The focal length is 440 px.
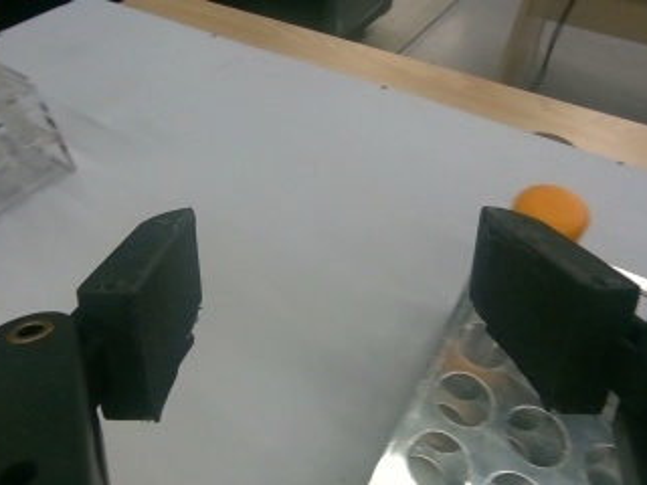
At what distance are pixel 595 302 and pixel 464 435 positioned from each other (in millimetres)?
84

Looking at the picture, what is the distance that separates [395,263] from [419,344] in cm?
5.5

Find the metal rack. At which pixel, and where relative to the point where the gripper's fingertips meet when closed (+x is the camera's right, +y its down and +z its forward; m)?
(494, 425), offset (0.051, 0.050, 0.029)

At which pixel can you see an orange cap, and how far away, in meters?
(552, 209), 0.115 meters

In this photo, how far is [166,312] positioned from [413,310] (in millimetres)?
190

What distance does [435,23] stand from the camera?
2.055 metres

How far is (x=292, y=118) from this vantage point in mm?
368

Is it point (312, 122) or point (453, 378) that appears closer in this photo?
point (453, 378)

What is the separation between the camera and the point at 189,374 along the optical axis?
0.222 metres

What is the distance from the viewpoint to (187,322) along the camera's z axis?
91 mm

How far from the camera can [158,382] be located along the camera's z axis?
7.7 centimetres

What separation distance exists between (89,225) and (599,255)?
1.083 ft

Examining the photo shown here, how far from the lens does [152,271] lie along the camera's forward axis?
7.6 cm

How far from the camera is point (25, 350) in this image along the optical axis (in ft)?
0.206

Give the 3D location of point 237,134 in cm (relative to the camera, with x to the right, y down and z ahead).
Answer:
(-7.0, -8.8, 35.3)

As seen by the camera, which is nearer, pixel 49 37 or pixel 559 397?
pixel 559 397

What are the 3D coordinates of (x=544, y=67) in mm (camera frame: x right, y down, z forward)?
(701, -555, 1419)

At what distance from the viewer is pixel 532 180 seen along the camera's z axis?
12.86 inches

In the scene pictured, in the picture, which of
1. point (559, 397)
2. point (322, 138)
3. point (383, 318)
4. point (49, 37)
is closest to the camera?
point (559, 397)
